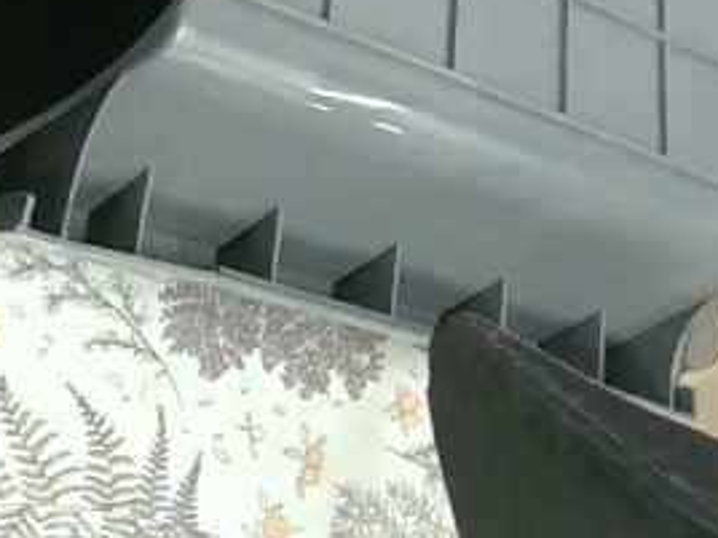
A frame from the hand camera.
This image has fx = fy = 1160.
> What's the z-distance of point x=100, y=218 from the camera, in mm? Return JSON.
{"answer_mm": 379}
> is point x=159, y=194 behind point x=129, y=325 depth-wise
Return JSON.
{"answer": false}
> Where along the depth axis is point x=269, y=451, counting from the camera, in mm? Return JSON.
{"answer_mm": 520}
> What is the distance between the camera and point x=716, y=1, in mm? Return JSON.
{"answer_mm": 486}
